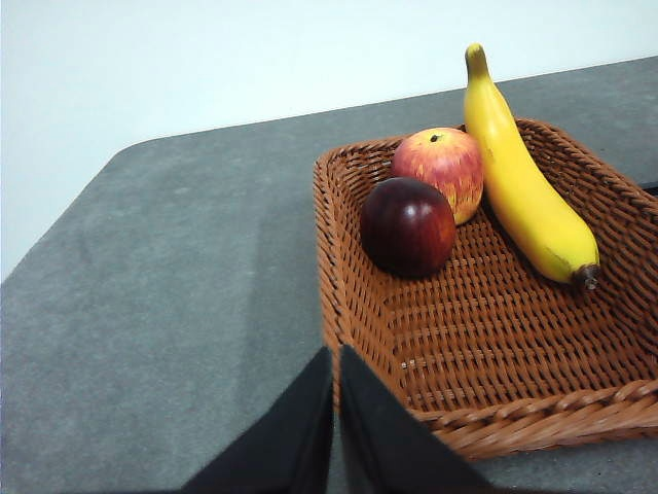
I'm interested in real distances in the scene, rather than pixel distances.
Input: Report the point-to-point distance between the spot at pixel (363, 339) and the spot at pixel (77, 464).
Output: 166 millimetres
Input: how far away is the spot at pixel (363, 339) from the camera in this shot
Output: 235 millimetres
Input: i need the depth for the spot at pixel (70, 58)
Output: 635 millimetres
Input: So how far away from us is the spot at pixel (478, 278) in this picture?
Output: 315 millimetres
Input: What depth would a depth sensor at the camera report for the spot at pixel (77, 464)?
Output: 248 millimetres
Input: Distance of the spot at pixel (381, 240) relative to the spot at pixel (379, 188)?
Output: 37 millimetres
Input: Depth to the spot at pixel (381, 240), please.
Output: 306 millimetres
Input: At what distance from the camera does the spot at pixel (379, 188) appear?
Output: 316 millimetres
